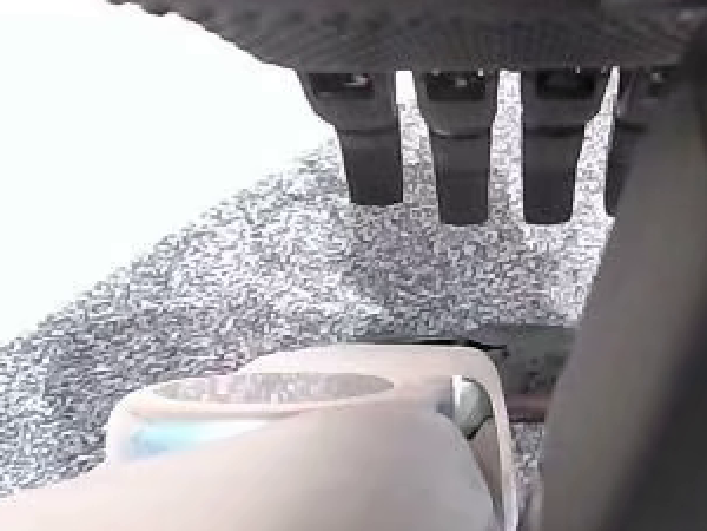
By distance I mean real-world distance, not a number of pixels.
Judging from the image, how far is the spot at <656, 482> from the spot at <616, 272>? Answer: approximately 19 millimetres
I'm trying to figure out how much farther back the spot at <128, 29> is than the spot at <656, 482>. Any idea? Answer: approximately 460 millimetres
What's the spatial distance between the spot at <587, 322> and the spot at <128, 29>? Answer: approximately 509 millimetres
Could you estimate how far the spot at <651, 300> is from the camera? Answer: approximately 58 millimetres
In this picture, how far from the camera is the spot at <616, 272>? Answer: approximately 66 millimetres
